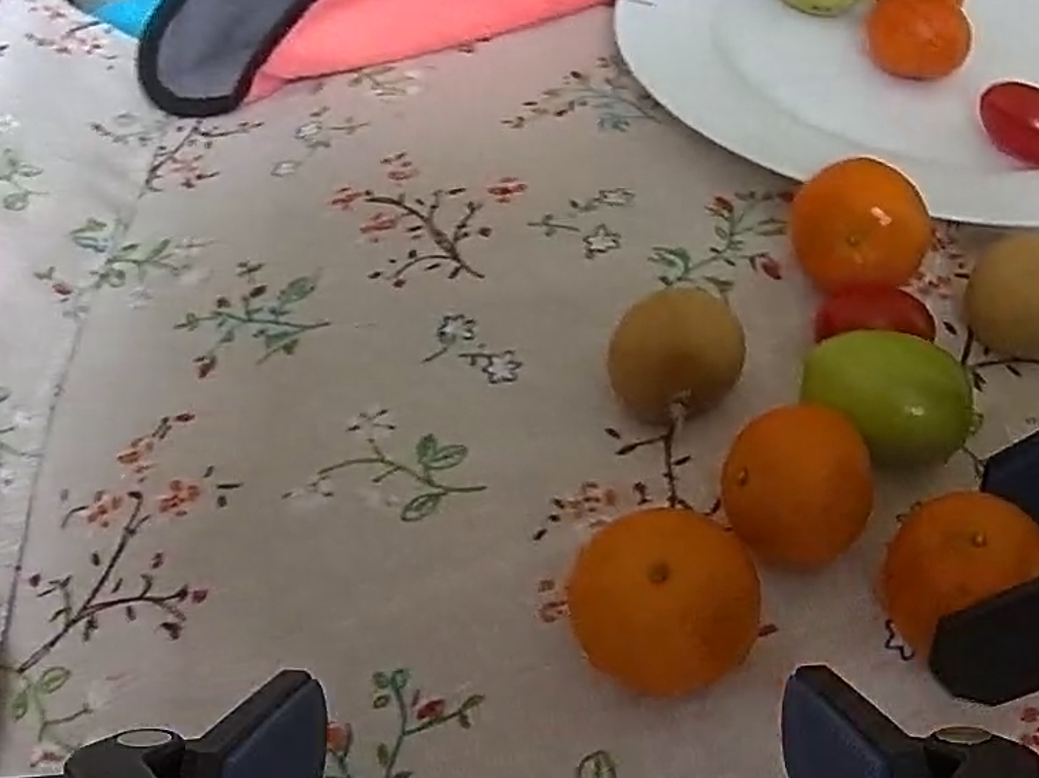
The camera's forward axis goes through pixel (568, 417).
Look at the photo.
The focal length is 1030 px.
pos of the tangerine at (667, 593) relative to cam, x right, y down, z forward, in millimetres (18, 25, 167)
